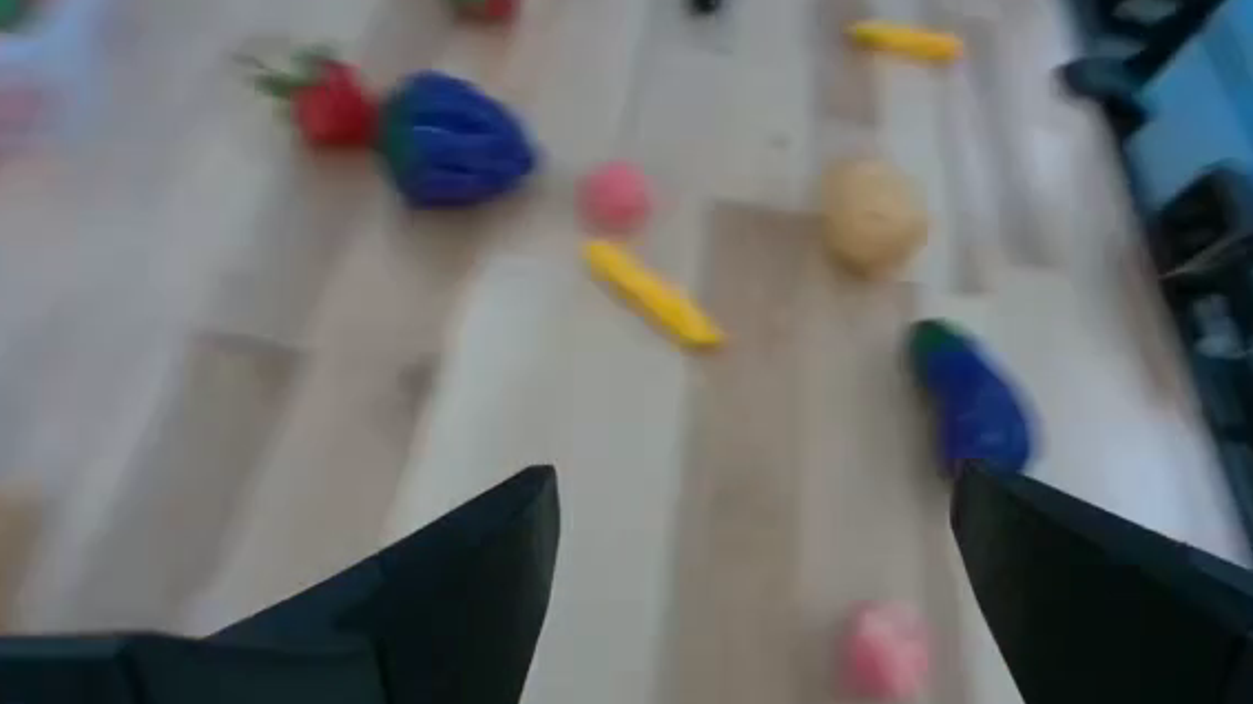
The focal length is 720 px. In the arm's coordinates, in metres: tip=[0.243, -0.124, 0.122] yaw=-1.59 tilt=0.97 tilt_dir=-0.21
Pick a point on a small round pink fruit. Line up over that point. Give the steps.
Small round pink fruit: at (614, 193)
Spot straight below the gripper: (605, 668)
Offset right in the picture ≈ -0.012 m
Offset up in the picture ≈ 0.177 m
Picture right, in the arm's axes = (cos(yaw), sin(yaw)) = (cos(-1.59), sin(-1.59)) = (-0.019, -1.000)
Picture up, in the arm's axes = (-sin(yaw), cos(yaw)) = (1.000, -0.019)
Move = offset right × picture right + offset up × picture up = -0.012 × (-0.019, -1.000) + 0.177 × (1.000, -0.019) = (0.177, 0.009) m
Target = tip + move = (0.243, -0.124) + (0.177, 0.009) = (0.420, -0.115) m
Distance to move = √(0.177² + 0.009²) = 0.177 m
Lined up before moving (within 0.02 m)? 0.177 ≥ 0.02, so no
